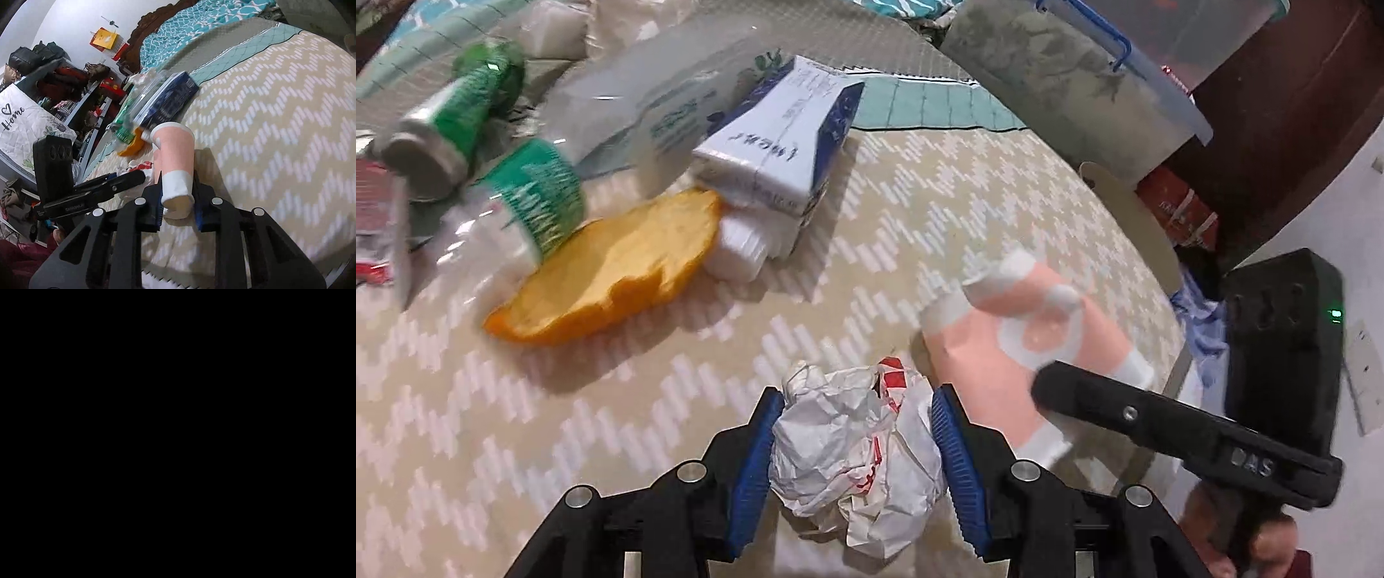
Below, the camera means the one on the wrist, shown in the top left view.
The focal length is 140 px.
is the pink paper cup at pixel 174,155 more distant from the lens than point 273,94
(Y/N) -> N
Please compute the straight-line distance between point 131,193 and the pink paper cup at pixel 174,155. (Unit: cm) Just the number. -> 10.4
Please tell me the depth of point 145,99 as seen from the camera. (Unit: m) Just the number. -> 0.257
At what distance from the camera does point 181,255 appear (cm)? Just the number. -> 10.8
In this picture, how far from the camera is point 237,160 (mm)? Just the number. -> 123
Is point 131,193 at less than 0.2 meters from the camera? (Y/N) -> Y
